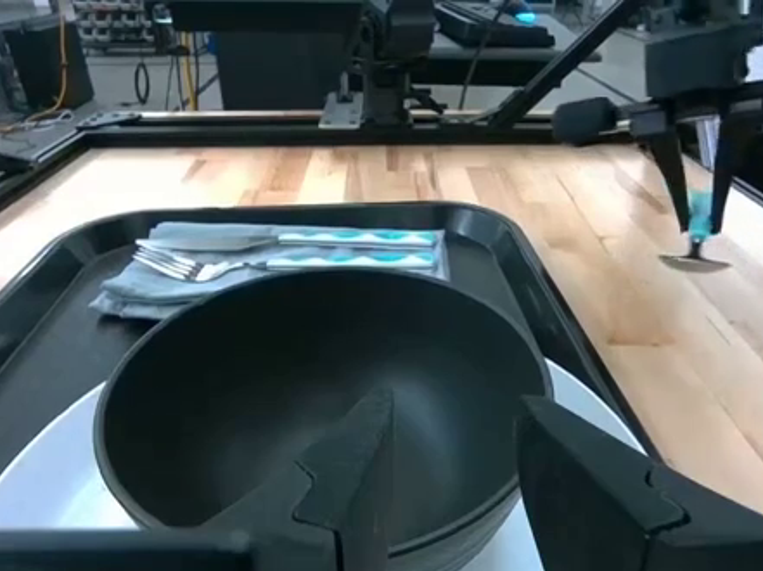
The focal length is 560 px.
| the grey napkin at column 142, row 293 L/R of the gripper | Left. |
| the black tray at column 38, row 348 ahead of fingertips along the tool axis | 0.224 m. |
| the fork at column 184, row 269 distance from fingertips | 0.320 m. |
| hand lateral shift for the black tray at column 38, row 348 | 0.242 m to the left. |
